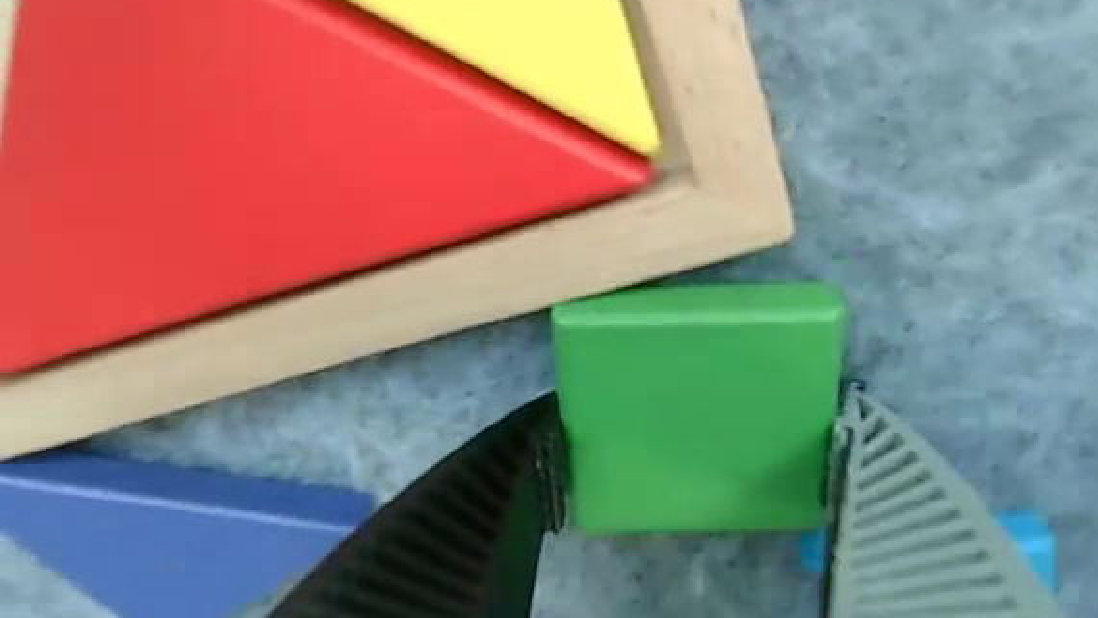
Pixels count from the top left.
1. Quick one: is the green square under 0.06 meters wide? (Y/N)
Y.
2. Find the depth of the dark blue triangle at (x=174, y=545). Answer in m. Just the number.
0.137
